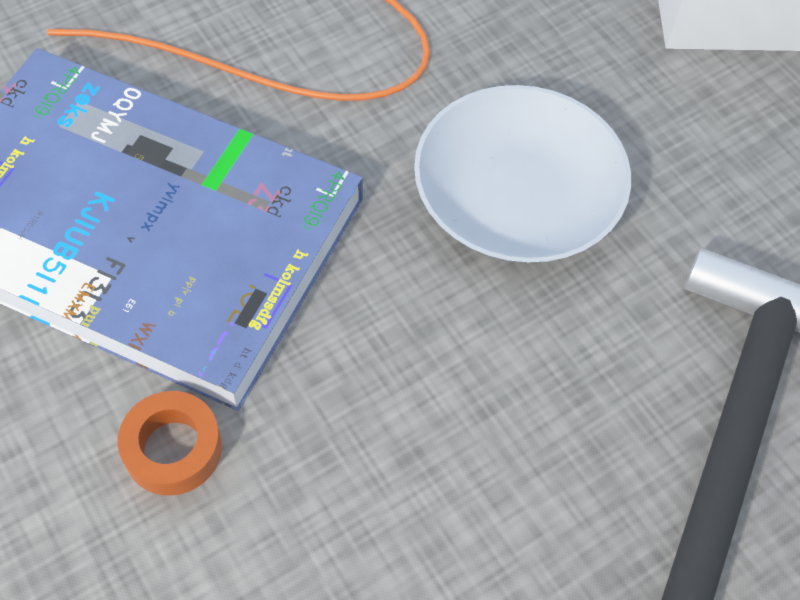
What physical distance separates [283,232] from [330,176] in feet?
0.162

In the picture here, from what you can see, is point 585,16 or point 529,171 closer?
point 529,171

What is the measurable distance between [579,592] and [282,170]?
0.305 meters

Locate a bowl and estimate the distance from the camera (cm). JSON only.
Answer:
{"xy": [522, 173], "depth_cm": 70.8}

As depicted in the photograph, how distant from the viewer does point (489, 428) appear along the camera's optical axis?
24.61 inches

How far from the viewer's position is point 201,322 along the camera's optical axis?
0.625m

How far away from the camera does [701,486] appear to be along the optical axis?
1.943 ft

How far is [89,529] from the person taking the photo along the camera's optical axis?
0.590 metres

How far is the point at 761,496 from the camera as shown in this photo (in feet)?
1.999

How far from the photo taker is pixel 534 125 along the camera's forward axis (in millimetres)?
720

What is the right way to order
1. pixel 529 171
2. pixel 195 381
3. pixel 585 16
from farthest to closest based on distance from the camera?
pixel 585 16 → pixel 529 171 → pixel 195 381

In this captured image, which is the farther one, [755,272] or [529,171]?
[529,171]

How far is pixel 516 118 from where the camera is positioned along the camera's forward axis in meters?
0.720

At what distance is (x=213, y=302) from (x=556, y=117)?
257 mm

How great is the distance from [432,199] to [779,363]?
0.226 m

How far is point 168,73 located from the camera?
2.449 feet

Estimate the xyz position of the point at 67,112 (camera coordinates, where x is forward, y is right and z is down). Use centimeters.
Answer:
(69.6, -21.1, -11.9)

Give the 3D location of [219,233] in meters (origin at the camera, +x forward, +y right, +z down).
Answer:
(0.655, -0.108, -0.040)
